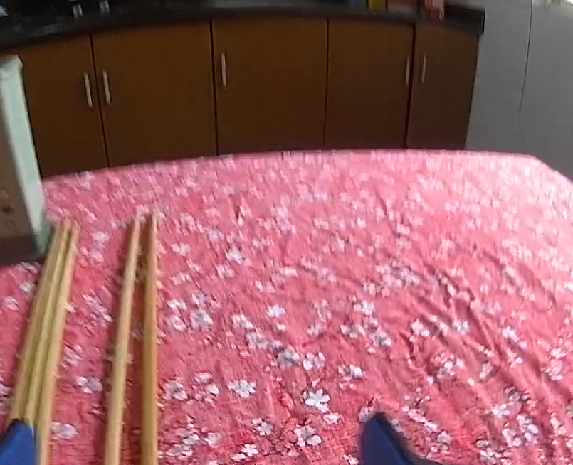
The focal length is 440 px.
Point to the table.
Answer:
(450, 337)

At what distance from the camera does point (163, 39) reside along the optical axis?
4.155 ft

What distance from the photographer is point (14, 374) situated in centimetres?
19.2

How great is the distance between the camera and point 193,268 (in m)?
0.29

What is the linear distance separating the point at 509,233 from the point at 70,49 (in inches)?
50.67

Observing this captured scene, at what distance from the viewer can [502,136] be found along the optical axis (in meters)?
1.72

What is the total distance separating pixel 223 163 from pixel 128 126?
104.6cm

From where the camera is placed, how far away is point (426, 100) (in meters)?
1.74

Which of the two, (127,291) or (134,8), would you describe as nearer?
(127,291)

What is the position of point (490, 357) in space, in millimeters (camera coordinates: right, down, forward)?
(123, 67, 232)

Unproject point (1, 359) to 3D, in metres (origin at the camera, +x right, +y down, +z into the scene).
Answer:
(-0.157, 0.068, 0.199)

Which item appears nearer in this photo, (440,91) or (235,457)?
(235,457)

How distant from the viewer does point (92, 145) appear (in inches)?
52.52

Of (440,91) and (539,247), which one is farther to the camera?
(440,91)

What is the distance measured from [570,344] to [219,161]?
366 mm

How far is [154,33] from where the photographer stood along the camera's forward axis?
1.24m

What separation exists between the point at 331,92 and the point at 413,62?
39.0cm

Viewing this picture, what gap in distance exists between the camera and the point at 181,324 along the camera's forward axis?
0.24 m
